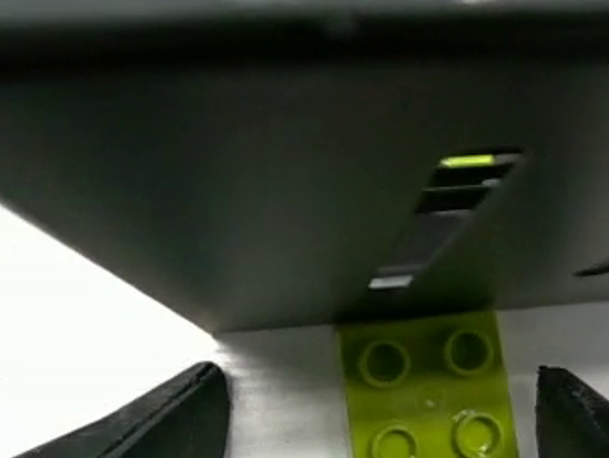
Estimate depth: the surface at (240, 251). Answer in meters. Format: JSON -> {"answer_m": 0.075}
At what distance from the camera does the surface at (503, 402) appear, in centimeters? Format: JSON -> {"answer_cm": 14.1}
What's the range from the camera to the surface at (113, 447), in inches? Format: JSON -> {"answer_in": 3.9}
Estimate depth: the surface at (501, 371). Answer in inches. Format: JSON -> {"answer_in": 5.6}
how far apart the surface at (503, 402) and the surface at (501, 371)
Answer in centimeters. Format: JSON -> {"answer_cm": 0.6}
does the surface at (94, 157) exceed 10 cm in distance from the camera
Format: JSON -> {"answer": false}
